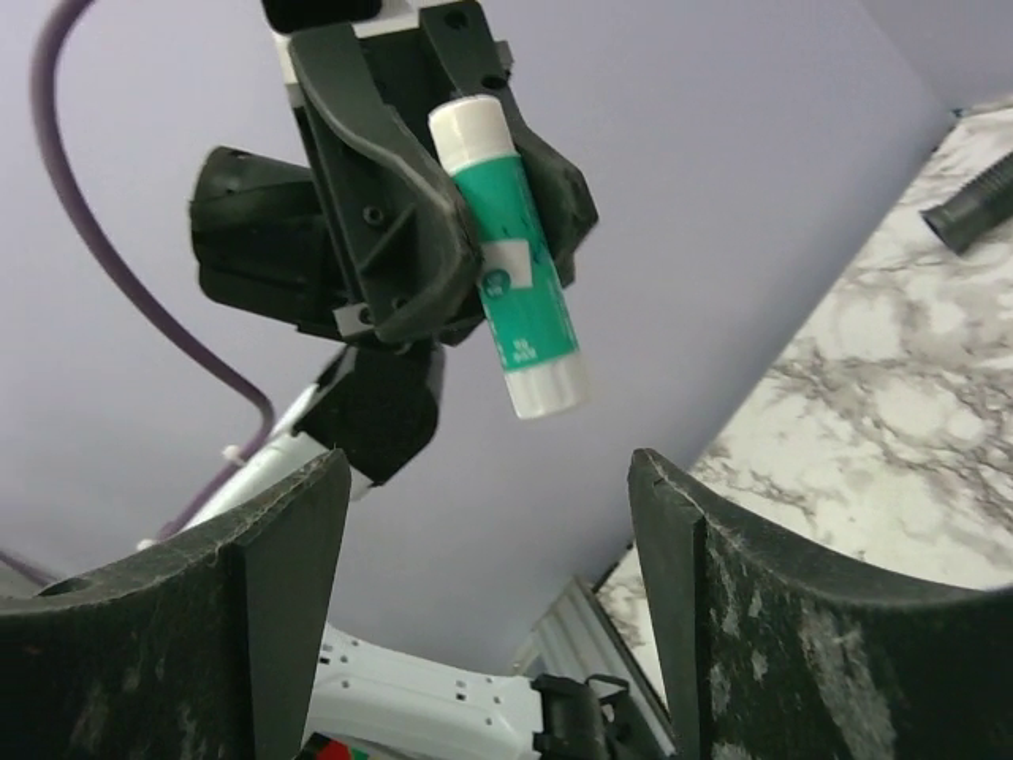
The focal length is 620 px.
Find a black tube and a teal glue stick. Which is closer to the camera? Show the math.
Black tube: pixel (978, 206), depth ≈ 56.8 cm
Teal glue stick: pixel (518, 284), depth ≈ 14.1 cm
Depths: 14.1 < 56.8
Closer: teal glue stick
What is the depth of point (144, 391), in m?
0.64
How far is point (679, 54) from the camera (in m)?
0.68
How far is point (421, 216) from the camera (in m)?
0.15
